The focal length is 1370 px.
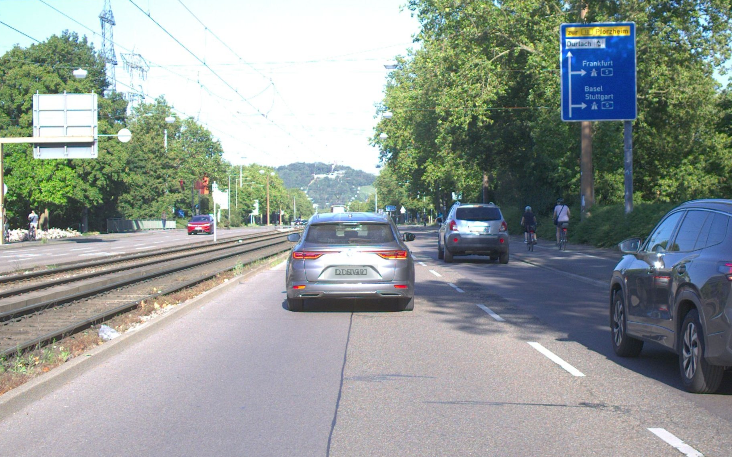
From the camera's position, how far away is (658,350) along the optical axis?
13.2 m

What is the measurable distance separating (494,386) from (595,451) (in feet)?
9.87

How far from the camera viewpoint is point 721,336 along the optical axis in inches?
432

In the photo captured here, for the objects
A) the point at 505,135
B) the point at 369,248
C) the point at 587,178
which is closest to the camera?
the point at 369,248

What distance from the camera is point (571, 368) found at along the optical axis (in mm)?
13218

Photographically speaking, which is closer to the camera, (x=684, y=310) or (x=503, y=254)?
(x=684, y=310)

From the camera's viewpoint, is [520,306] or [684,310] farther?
[520,306]

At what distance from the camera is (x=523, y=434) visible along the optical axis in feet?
30.6

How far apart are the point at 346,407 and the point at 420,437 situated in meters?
1.37

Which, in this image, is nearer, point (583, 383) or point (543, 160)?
point (583, 383)

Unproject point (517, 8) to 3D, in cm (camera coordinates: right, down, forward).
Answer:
(673, -971, 6079)

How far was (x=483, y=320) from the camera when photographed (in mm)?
18408

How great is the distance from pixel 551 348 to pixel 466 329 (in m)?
2.20

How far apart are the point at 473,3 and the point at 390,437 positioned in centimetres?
5087

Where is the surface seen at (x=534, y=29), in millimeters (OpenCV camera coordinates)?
(7220, -8499, 58751)

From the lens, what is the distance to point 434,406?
34.3 feet

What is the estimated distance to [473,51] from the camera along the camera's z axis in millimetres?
59067

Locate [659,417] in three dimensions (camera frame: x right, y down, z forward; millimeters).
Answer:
(2196, 1401, 10236)

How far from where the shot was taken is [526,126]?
2731 inches

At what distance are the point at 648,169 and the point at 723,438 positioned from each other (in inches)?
2295

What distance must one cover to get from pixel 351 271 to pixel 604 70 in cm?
3101

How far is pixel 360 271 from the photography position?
18.5 m

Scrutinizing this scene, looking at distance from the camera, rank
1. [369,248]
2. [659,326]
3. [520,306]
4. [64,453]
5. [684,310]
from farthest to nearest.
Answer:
[520,306] > [369,248] > [659,326] > [684,310] > [64,453]
